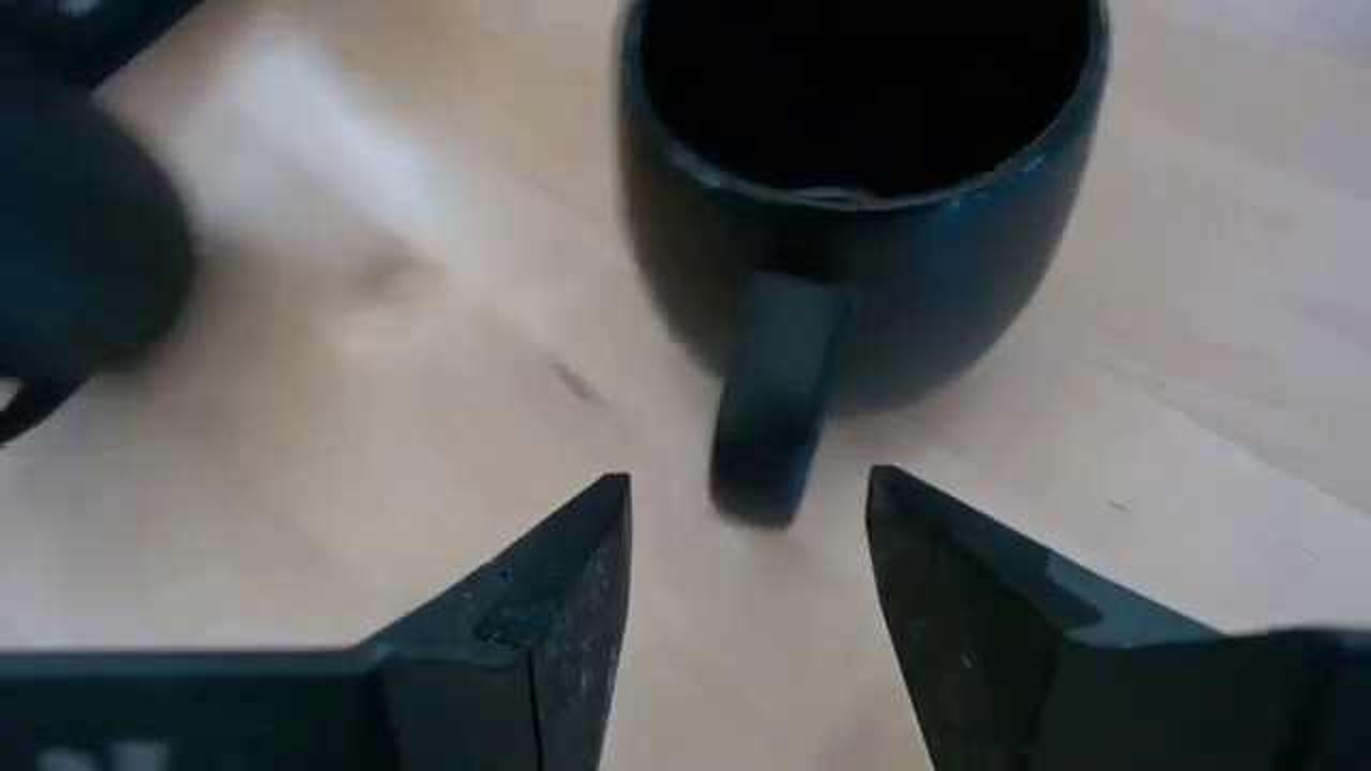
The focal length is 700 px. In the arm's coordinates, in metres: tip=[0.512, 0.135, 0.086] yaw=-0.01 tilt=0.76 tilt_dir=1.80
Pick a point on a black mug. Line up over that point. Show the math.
Black mug: at (860, 131)
Going straight down, the gripper lands at: (767, 534)
Error right in the image ~ 0.029 m
Error up in the image ~ 0.116 m
Image right, in the arm's axes = (cos(yaw), sin(yaw)) = (cos(-0.01), sin(-0.01)) = (1.000, -0.010)
Image up, in the arm's axes = (-sin(yaw), cos(yaw)) = (0.010, 1.000)
Move = error right * image right + error up * image up = 0.029 * (1.000, -0.010) + 0.116 * (0.010, 1.000) = (0.030, 0.116) m
New position = tip + move = (0.512, 0.135) + (0.030, 0.116) = (0.542, 0.251) m
Length of the move = sqrt(0.030**2 + 0.116**2) = 0.120 m
Lined up already (within 0.02 m)? 0.120 >= 0.02, so no
